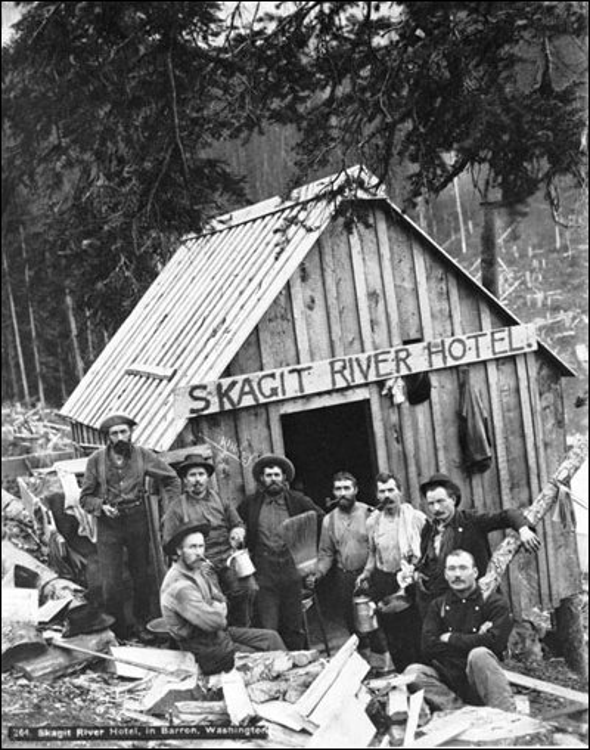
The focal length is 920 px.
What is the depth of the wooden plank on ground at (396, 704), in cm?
576.2
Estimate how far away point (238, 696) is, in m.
5.70
